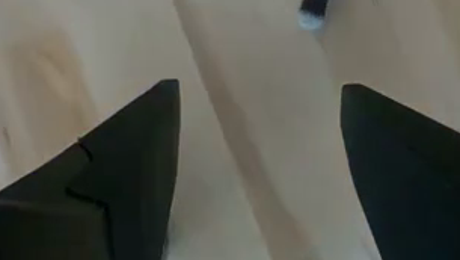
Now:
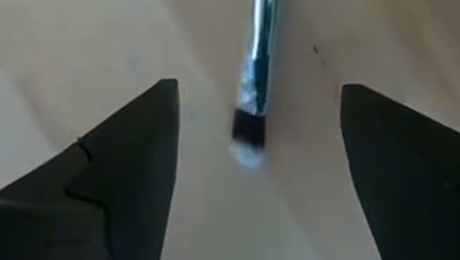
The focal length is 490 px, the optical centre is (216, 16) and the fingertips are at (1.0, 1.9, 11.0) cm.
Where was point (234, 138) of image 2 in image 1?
[301, 11]
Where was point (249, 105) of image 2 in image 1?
out of view
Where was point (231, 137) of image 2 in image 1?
[298, 11]
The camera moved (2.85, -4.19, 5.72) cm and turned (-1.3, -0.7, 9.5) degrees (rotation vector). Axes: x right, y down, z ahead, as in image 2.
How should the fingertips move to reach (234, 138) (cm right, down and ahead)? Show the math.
Match in image 1: (301, 11)
Lens distortion: small
Without the rotation = (301, 11) rotated by (1.3, 0.7, -9.5) degrees = (304, -15)
Parallax in y = -15 - 138 = -153 px
Pixels from centre = -15 - 16 = -31 px
Depth = (focal length · move down - pixels from centre · move ahead) / parallax = (490 · (-4.19) - (-31) · 5.72) / (-153) = (-2053.1 - (-177.32)) / (-153) = -1875.78 / (-153) = 12.3 cm
Right of the camera = (x - centre x) · depth / focal length = (234 - 216) · 12.3 / 490 = 0.5 cm
Down from the camera = (y - centre y) · depth / focal length = (138 - 16) · 12.3 / 490 = 3.1 cm
Offset = (right, down, depth) - fingertips = (0.5, 3.1, 12.3) - (1.0, 1.9, 11.0) = (-0.5, 1.2, 1.3) cm
Between the fingers? maybe
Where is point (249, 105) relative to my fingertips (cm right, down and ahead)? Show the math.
Match in image 1: out of view, so can't triangulate
Depth ≈ 12.3 cm
Right of the camera = (x - centre x) · depth / focal length = (249 - 216) · 12.3 / 490 = 0.8 cm
Down from the camera = (y - centre y) · depth / focal length = (105 - 16) · 12.3 / 490 = 2.2 cm
Offset = (right, down, depth) - fingertips = (0.8, 2.2, 12.3) - (1.0, 1.9, 11.0) = (-0.2, 0.3, 1.3) cm
Between the fingers? maybe
